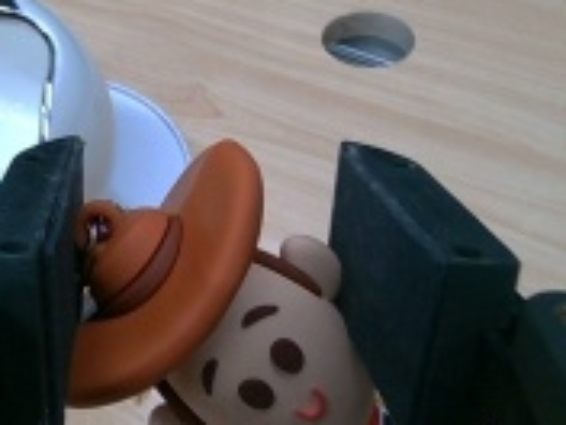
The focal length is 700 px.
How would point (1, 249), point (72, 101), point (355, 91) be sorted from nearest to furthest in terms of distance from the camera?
point (1, 249)
point (72, 101)
point (355, 91)

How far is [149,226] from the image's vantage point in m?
0.09

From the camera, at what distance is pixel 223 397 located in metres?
0.09

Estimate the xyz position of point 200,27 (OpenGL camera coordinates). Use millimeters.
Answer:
(-49, 108, -404)

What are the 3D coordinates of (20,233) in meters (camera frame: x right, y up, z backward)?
(-0.029, -0.002, -0.073)

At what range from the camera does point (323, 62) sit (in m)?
0.39

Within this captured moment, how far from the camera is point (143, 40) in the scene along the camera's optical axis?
397 millimetres

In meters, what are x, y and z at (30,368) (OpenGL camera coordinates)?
(-0.027, -0.017, -0.073)

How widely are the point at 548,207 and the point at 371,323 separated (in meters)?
0.25

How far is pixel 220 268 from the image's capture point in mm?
88

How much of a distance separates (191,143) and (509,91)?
0.526ft

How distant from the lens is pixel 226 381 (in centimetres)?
8.7

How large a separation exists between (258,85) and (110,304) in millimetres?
292

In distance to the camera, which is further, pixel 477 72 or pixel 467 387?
pixel 477 72

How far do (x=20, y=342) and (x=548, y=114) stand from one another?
0.33m

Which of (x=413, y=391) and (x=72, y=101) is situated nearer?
(x=413, y=391)

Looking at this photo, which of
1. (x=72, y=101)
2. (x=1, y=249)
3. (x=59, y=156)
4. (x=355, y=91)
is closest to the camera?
(x=1, y=249)

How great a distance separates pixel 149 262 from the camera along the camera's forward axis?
0.09 meters

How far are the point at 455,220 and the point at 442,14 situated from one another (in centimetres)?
35.3

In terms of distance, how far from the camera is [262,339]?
0.09 metres

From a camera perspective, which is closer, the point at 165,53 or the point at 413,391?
the point at 413,391

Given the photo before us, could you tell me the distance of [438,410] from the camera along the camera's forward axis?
8.2 cm

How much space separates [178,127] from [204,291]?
0.28 m
